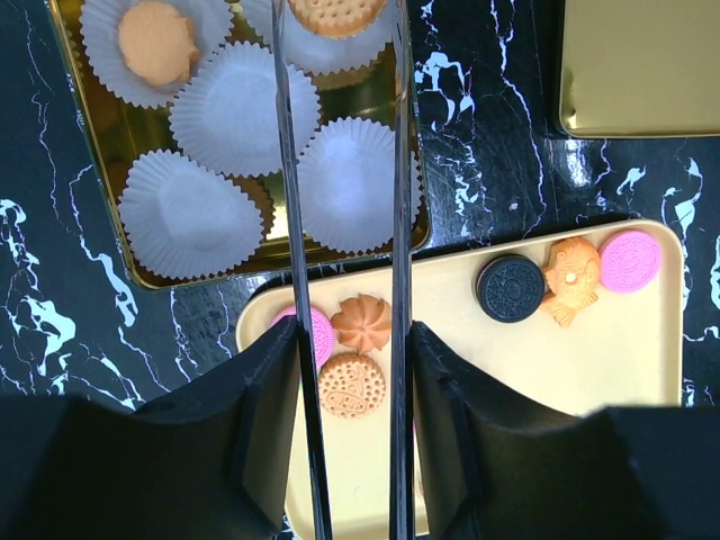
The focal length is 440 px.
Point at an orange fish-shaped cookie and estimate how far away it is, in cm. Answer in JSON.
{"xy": [574, 269], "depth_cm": 28.5}
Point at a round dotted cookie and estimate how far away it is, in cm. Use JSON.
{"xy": [351, 381], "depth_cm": 30.5}
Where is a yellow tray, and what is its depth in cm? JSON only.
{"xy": [619, 357], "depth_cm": 32.3}
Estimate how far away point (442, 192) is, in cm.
28.7
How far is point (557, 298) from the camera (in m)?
0.296
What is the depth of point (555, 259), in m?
0.289
